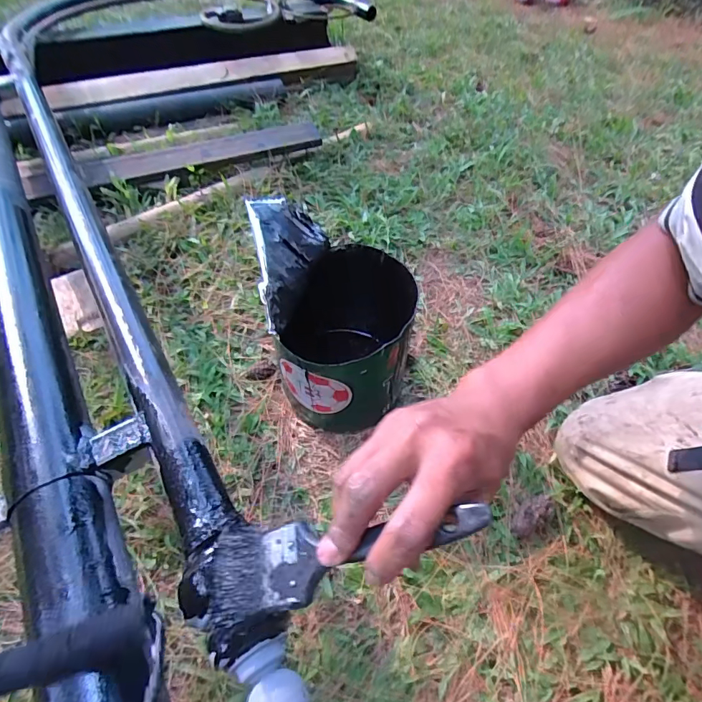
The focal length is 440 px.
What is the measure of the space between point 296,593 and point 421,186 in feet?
3.25

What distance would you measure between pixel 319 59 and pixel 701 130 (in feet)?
3.98

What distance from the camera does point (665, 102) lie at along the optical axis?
57.15 inches

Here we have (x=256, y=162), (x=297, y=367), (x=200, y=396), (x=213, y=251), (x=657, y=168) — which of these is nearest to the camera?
(x=297, y=367)

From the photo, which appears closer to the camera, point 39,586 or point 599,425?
point 39,586

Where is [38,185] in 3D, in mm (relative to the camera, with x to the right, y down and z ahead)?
(-703, -371, 995)

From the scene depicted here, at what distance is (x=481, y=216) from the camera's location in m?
1.01

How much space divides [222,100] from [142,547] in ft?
4.20

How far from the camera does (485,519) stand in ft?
0.75

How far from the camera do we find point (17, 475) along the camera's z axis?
36.3cm

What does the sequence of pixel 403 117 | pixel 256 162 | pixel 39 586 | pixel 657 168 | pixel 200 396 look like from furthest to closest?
1. pixel 403 117
2. pixel 657 168
3. pixel 256 162
4. pixel 200 396
5. pixel 39 586

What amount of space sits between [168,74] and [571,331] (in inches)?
58.39

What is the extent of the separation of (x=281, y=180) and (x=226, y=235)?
0.688 feet

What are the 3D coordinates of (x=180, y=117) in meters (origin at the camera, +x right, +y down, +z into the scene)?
(-0.498, -0.682, 1.295)

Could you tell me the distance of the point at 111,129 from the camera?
1.26 m

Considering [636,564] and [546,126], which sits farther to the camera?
[546,126]

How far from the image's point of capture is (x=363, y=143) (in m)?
1.23

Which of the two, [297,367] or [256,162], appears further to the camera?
[256,162]

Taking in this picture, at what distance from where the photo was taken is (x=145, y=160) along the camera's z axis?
1038 millimetres

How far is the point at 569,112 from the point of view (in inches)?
54.30

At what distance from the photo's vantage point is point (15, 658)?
0.27 metres

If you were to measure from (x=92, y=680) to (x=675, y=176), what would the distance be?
1.49m

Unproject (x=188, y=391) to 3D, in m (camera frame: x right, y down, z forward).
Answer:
(-0.256, 0.063, 0.695)
